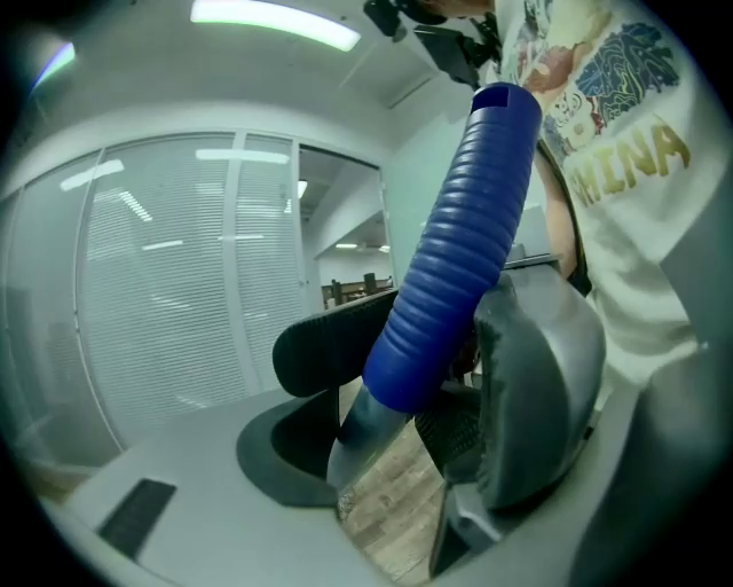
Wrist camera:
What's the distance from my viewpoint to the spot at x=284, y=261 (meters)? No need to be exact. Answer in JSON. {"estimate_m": 1.13}
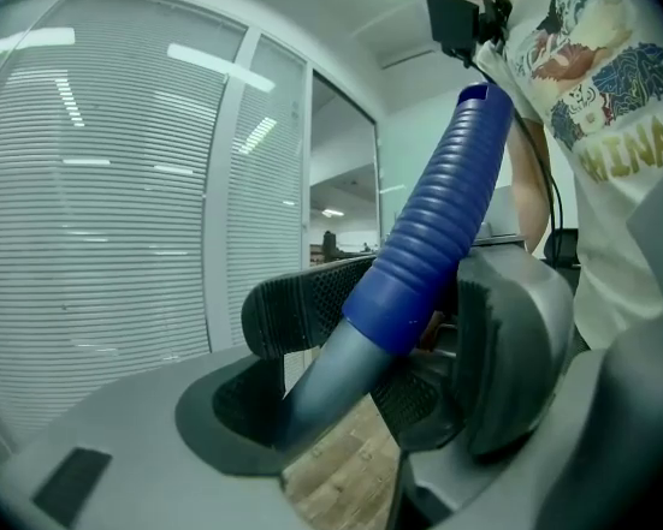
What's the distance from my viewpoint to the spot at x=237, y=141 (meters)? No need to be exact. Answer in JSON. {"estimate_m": 0.67}
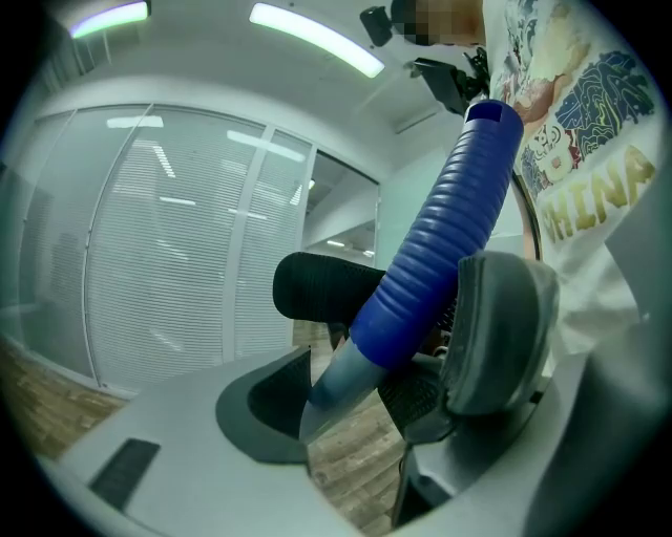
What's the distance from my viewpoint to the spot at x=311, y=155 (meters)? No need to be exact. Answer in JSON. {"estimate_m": 1.35}
